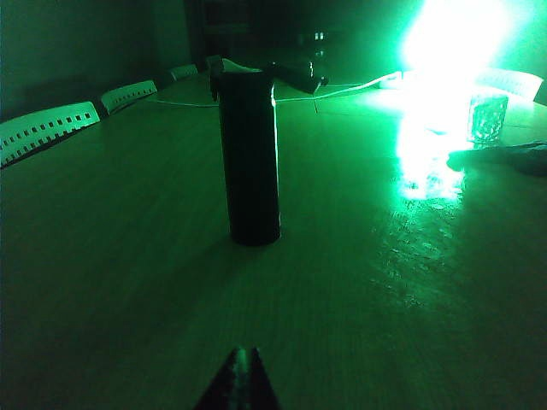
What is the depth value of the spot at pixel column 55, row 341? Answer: roughly 13.6 inches
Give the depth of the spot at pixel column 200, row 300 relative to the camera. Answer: roughly 15.0 inches
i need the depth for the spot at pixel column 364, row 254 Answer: roughly 17.1 inches
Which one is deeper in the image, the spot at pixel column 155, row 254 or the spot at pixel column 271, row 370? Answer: the spot at pixel column 155, row 254
